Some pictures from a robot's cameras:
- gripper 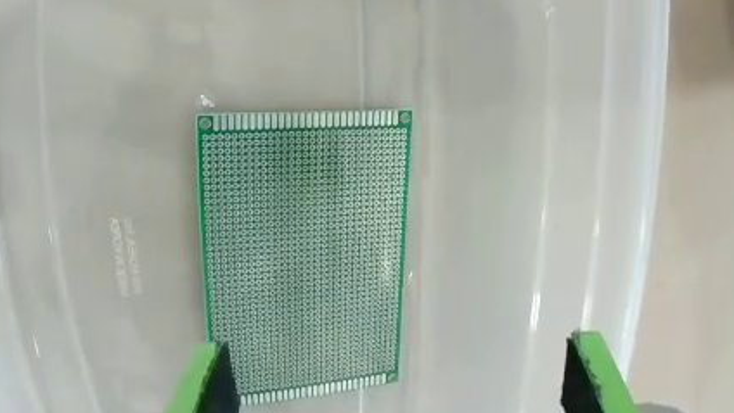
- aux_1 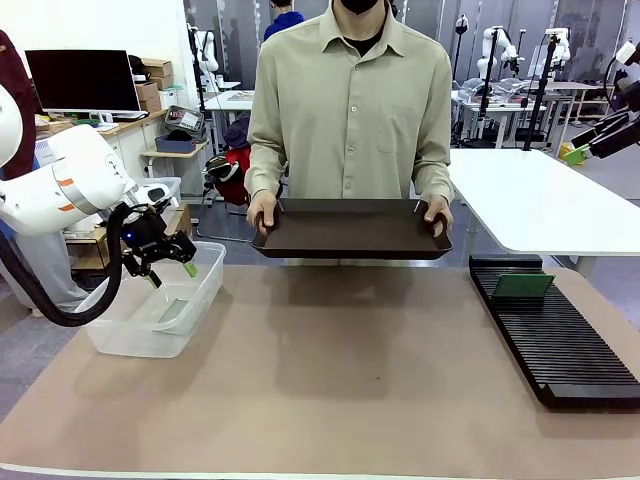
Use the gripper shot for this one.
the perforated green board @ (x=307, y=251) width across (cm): 8.1
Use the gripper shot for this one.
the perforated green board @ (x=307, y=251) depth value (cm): 23.6
